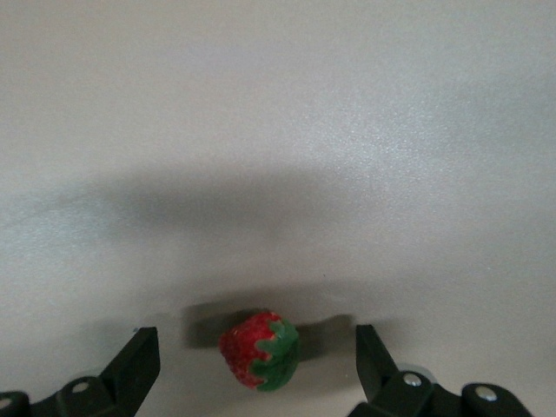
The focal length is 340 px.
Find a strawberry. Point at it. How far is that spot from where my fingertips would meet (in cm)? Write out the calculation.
Where the fingertips would meet: pixel (258, 332), depth ≈ 16.4 cm
Strawberry: pixel (259, 349), depth ≈ 13.8 cm
Ahead = object depth - fingertip depth = 13.8 - 16.4 = -2.6 cm
Right of the fingertips ≈ 0.2 cm
Down from the fingertips ≈ -0.2 cm
Straight-line distance = sqrt(ahead^2 + right^2 + down^2) = sqrt((-2.6)^2 + 0.2^2 + (-0.2)^2) = 2.6 cm
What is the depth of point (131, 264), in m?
0.158
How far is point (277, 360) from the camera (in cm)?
13.9
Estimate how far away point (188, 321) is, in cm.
16.0
